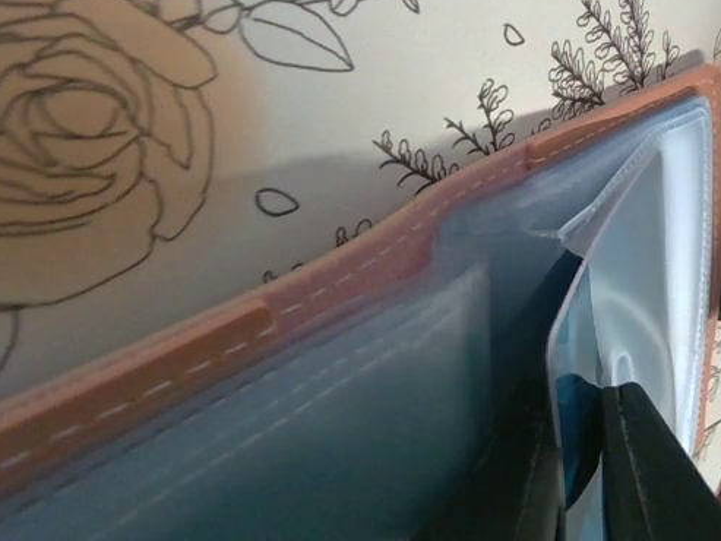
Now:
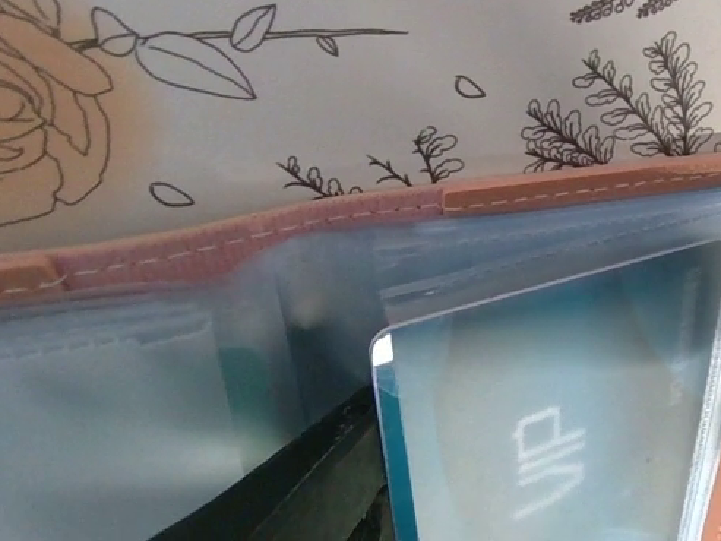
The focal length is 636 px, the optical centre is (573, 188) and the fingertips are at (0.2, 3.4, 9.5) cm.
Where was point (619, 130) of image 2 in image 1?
[605, 63]
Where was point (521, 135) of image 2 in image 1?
[548, 77]
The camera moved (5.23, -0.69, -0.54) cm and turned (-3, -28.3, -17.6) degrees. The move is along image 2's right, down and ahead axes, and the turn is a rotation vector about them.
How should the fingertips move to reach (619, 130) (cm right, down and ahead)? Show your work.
Same point in image 1: (605, 63)
Lens distortion: small
With the camera's turn undone = (605, 63) rotated by (3, 28.3, 17.6) degrees = (1009, 75)
Disparity in x = 1009 - 619 = 390 px
Pixels from centre = 1009 - 573 = 436 px
Depth = (focal length * move right - pixels from centre * move ahead) / disparity = (636 * 5.23 - 436 * (-0.54)) / 390 = (3326.28 - (-235.44)) / 390 = 3561.72 / 390 = 9.1 cm
Right of the camera = (x - centre x) * depth / focal length = (619 - 573) * 9.1 / 636 = 0.7 cm
Down from the camera = (y - centre y) * depth / focal length = (130 - 188) * 9.1 / 636 = -0.8 cm
From the fingertips = (right, down, depth) - fingertips = (0.7, -0.8, 9.1) - (0.2, 3.4, 9.5) = (0.5, -4.2, -0.4) cm
Would the fingertips close on that exact spot? no
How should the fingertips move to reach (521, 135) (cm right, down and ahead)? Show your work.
Same point in image 1: (548, 77)
Lens distortion: small
With the camera's turn undone = (548, 77) rotated by (3, 28.3, 17.6) degrees = (928, 76)
Disparity in x = 928 - 521 = 407 px
Pixels from centre = 928 - 573 = 355 px
Depth = (focal length * move right - pixels from centre * move ahead) / disparity = (636 * 5.23 - 355 * (-0.54)) / 407 = (3326.28 - (-191.7)) / 407 = 3517.98 / 407 = 8.6 cm
Right of the camera = (x - centre x) * depth / focal length = (521 - 573) * 8.6 / 636 = -0.7 cm
Down from the camera = (y - centre y) * depth / focal length = (135 - 188) * 8.6 / 636 = -0.7 cm
From the fingertips = (right, down, depth) - fingertips = (-0.7, -0.7, 8.6) - (0.2, 3.4, 9.5) = (-0.9, -4.1, -0.9) cm
Would the fingertips close on that exact spot? no
